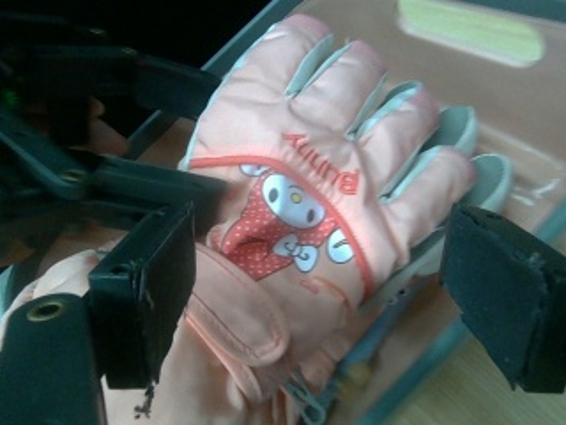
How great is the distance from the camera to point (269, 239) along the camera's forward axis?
0.426ft

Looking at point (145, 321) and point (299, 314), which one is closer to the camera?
point (145, 321)

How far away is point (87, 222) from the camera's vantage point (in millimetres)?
110

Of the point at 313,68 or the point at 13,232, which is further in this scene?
the point at 313,68

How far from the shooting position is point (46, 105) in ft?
0.529

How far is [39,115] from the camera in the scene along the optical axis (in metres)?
0.162

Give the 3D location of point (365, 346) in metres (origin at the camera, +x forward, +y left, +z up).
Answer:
(0.176, -0.038, -0.061)

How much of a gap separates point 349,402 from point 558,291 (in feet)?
0.483

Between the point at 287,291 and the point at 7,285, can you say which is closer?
the point at 287,291

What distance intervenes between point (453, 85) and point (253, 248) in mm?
166

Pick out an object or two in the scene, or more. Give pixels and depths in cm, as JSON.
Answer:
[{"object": "top glove", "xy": [322, 186], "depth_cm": 13.4}]

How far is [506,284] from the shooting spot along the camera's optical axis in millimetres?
73

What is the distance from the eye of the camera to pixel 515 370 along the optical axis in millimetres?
69

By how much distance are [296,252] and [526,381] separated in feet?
0.249

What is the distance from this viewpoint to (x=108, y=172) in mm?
108

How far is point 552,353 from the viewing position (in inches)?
2.61

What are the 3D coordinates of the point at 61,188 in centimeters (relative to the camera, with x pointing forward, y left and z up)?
(11.1, 6.5, 0.7)

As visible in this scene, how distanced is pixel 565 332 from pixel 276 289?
7.8 centimetres
